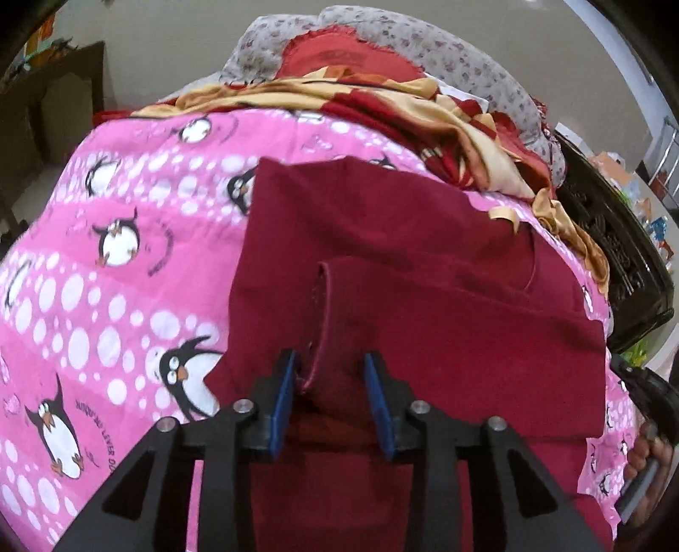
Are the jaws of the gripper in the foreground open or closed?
They are open.
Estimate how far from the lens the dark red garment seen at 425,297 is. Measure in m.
0.136
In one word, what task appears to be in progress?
Folding
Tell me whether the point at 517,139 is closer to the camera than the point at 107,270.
no
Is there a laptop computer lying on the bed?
No, there is not.
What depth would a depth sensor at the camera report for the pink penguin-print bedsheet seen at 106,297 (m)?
0.118
